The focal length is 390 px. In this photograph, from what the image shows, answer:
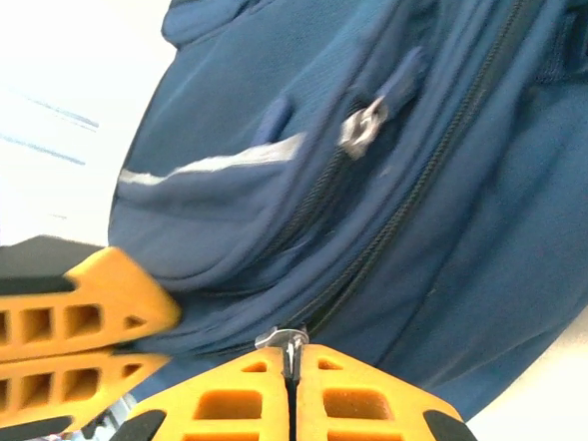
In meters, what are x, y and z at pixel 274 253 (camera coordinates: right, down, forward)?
(-0.006, 0.010, 0.121)

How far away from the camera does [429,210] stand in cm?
11.8

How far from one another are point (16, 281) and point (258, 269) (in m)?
0.069

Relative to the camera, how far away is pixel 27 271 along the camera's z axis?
116mm

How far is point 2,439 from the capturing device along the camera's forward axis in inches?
4.62

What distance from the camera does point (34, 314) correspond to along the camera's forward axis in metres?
0.120

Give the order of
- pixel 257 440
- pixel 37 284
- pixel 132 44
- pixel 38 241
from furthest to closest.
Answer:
pixel 132 44, pixel 38 241, pixel 37 284, pixel 257 440

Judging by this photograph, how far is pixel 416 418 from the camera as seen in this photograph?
61 mm

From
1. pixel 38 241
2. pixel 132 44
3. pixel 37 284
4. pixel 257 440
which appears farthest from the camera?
pixel 132 44

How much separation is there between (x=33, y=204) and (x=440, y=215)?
0.755m

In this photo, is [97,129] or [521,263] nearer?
[521,263]

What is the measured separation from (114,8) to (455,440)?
0.819m

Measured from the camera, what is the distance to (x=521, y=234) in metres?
0.125

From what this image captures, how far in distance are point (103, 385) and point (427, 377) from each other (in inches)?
4.26

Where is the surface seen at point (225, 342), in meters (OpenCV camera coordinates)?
(-0.021, 0.038, 0.122)

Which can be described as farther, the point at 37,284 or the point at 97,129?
the point at 97,129

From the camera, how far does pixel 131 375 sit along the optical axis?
13.1cm

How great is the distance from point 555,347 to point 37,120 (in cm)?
76.3

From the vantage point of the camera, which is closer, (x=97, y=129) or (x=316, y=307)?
(x=316, y=307)

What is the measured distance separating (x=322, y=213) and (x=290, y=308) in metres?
0.030

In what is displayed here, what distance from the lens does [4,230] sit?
0.666 metres

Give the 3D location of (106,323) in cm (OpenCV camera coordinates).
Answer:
(-6.0, 3.3, 12.4)

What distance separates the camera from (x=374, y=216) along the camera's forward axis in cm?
11.2
